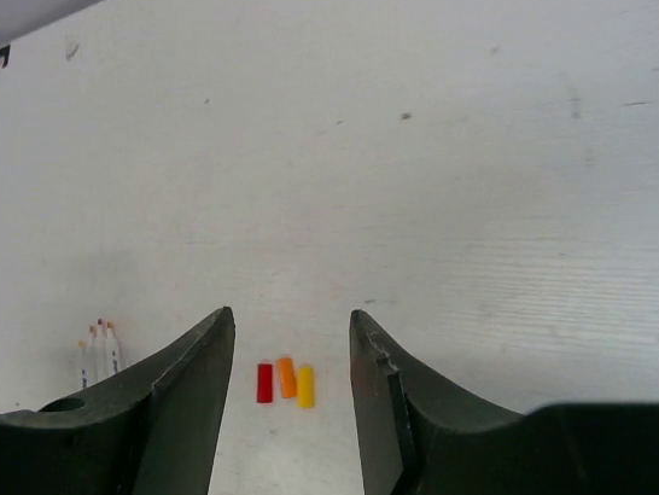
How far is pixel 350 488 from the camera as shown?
12.94 inches

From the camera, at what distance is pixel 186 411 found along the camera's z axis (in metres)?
0.092

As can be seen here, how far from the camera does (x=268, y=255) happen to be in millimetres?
397

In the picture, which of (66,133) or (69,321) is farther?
(66,133)

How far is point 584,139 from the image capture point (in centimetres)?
30.2

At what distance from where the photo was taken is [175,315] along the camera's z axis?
0.434 metres

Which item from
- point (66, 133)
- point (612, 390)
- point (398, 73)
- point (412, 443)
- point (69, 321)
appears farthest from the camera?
point (66, 133)

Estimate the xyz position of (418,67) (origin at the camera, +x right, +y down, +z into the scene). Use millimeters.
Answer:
(67, -136, 365)

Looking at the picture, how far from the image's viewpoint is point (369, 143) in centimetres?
37.2

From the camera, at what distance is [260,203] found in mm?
412

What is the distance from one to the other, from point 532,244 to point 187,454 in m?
0.267

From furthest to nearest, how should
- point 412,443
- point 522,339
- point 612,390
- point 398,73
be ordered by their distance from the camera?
point 398,73
point 522,339
point 612,390
point 412,443

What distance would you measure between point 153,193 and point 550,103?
36.4 cm

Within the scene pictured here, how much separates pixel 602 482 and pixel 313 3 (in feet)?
1.498

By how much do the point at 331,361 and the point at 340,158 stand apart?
159 millimetres

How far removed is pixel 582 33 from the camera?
314 millimetres

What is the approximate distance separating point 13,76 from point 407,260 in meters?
0.646

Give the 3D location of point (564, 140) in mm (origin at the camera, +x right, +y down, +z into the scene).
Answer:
(149, -67, 307)

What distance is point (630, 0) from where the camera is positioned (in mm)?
305

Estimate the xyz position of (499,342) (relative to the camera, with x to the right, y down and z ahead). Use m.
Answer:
(0.108, 0.061, 0.303)

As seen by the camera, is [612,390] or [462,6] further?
[462,6]

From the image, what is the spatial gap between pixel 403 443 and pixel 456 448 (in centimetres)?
2.4

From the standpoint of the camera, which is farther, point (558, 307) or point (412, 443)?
point (558, 307)
